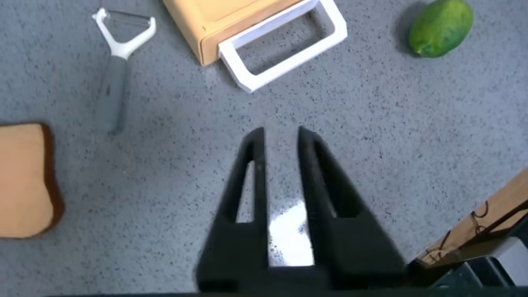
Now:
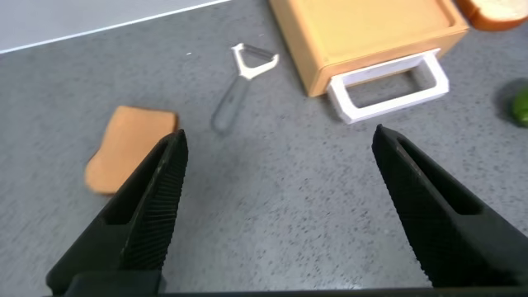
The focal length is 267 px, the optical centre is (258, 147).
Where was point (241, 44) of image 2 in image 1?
[103, 10]
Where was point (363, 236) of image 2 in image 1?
[284, 202]
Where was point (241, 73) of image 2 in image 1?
[113, 53]
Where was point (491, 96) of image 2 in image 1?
[391, 28]
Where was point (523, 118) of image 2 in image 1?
[417, 51]
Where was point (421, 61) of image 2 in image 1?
[318, 3]
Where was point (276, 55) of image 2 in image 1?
[152, 19]
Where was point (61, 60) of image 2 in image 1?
out of view
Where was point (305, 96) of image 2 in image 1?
[198, 65]
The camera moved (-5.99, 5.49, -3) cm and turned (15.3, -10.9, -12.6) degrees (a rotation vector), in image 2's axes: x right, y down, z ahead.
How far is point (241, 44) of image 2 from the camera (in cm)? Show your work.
In image 1: (103, 10)
Lens distortion: small
Corrected for the turn = (103, 10) rotated by (-15.3, 10.9, 12.6) degrees = (196, 77)
Disparity in x = 196 - 241 = -45 px
Pixels from centre = 196 - 258 = -62 px
Depth = (focal length * move right - pixels from centre * move ahead) / disparity = (267 * (-5.99) - (-62) * (-3)) / (-45) = (-1599.33 - 186) / (-45) = -1785.33 / (-45) = 39.7 cm
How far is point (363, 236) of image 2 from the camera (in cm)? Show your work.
In image 1: (284, 202)
Lens distortion: small
Corrected for the turn = (284, 202) rotated by (-15.3, 10.9, 12.6) degrees = (319, 297)
Disparity in y = 297 - 236 = 61 px
Pixels from centre = 297 - 147 = 150 px
Depth = (focal length * move down - pixels from centre * move ahead) / disparity = (267 * 5.49 - 150 * (-3)) / 61 = (1465.83 - (-450)) / 61 = 1915.83 / 61 = 31.4 cm
